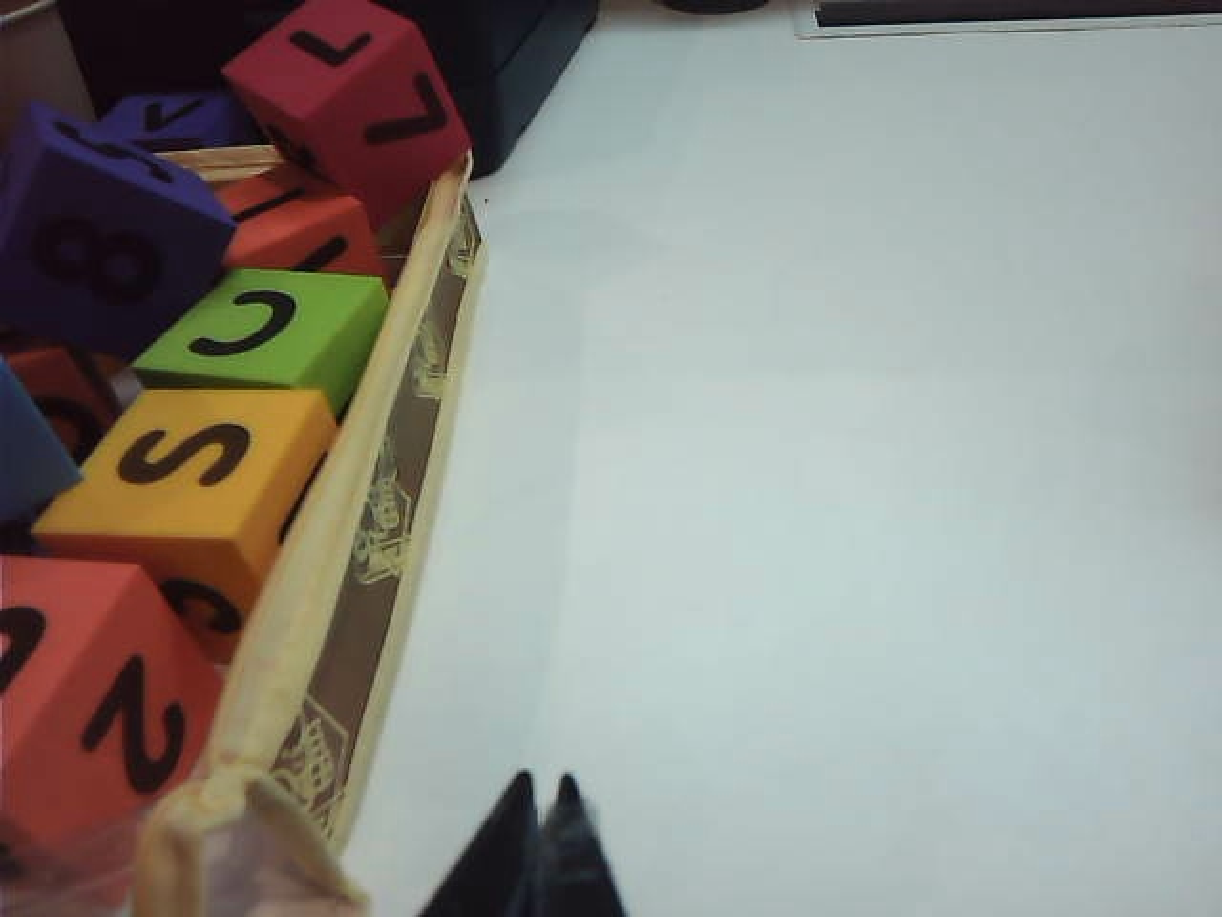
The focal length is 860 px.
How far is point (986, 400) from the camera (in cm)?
28.1
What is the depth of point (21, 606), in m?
0.171
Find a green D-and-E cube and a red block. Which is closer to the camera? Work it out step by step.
Green D-and-E cube: at (273, 329), depth ≈ 23.6 cm
Red block: at (340, 85), depth ≈ 27.3 cm
Compare the depths: 23.6 < 27.3
Answer: green D-and-E cube
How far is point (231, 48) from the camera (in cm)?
37.2
